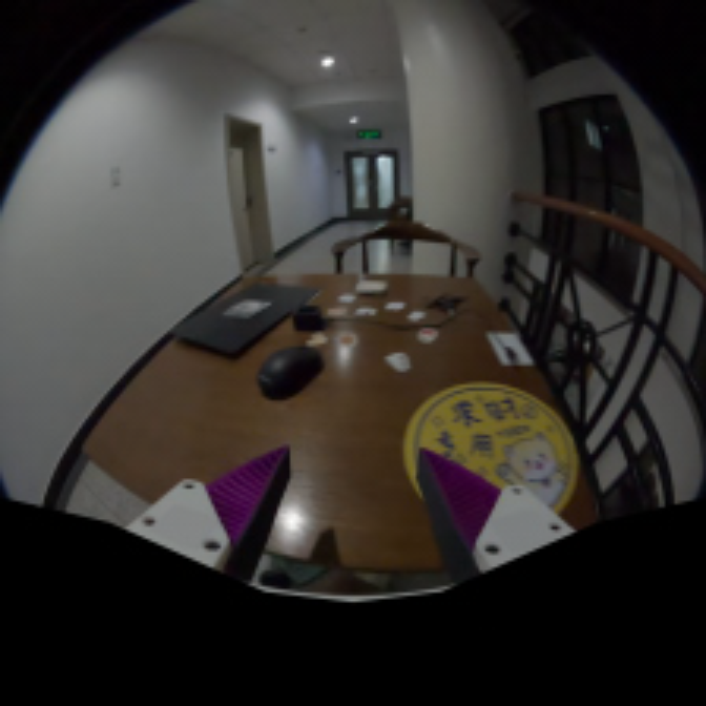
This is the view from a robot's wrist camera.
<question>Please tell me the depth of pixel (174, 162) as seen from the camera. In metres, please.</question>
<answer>1.897 m</answer>
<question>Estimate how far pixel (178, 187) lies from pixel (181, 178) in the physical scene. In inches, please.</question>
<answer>5.1 in</answer>
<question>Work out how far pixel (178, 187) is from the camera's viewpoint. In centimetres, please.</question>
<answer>210.0 cm</answer>
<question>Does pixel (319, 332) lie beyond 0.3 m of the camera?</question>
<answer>yep</answer>
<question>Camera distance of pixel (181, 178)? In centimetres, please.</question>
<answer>209.2 cm</answer>
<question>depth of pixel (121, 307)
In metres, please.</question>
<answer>1.729 m</answer>
